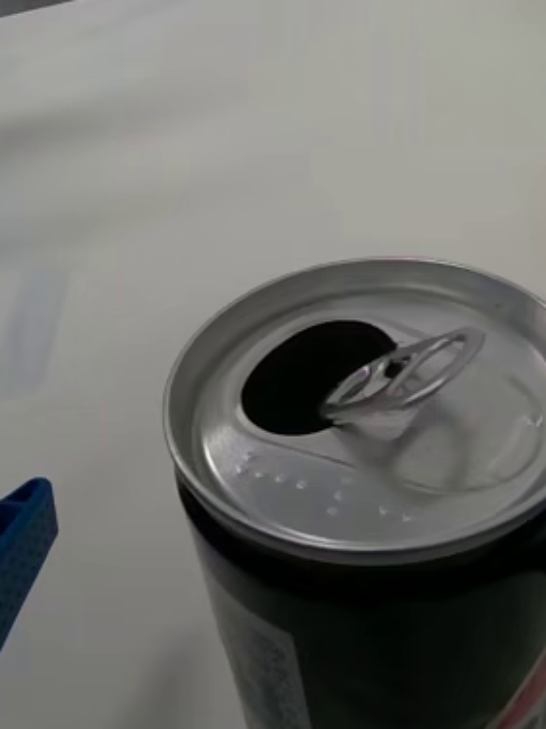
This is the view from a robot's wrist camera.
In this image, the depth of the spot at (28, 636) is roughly nineteen centimetres.
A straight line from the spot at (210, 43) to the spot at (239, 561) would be fifty-five centimetres long.
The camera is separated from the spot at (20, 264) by thirty-three centimetres.
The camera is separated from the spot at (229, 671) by eighteen centimetres.
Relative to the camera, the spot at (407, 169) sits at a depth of thirty-six centimetres.
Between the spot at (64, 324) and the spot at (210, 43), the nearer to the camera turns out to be the spot at (64, 324).
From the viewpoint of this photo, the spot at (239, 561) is eight centimetres away.
